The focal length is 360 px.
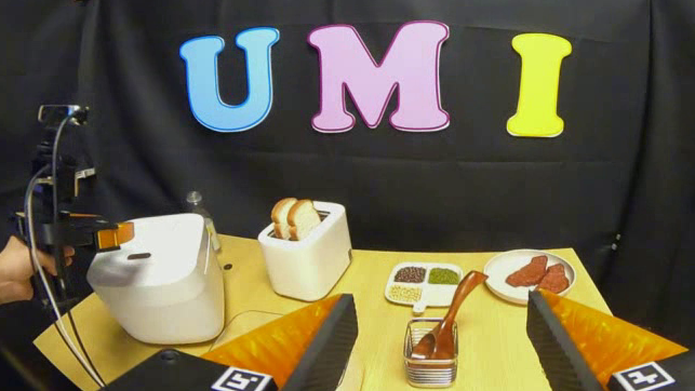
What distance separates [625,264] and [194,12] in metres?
1.610

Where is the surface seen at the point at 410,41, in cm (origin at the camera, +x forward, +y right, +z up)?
(77.9, 14.2, 43.4)

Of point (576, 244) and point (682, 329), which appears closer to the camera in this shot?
point (682, 329)

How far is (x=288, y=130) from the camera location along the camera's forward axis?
0.944 meters

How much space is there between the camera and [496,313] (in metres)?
0.583

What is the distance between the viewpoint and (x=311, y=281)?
68.9cm

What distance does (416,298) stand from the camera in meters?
0.668

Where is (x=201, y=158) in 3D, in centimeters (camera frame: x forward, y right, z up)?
(104.3, -47.4, 11.4)

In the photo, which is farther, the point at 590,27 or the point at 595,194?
the point at 595,194

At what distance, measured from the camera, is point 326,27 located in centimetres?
81.2

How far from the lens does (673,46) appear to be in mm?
524

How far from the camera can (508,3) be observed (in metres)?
0.678

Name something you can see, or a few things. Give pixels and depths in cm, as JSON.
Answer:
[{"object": "wooden spoon", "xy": [450, 312], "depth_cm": 47.6}, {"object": "chopstick holder", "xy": [431, 366], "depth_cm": 43.1}]

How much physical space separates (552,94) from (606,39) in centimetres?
25.1

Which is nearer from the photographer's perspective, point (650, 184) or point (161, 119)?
point (650, 184)

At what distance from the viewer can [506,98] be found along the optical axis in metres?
0.775

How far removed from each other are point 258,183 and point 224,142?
175mm

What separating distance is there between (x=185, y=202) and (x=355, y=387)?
880 mm
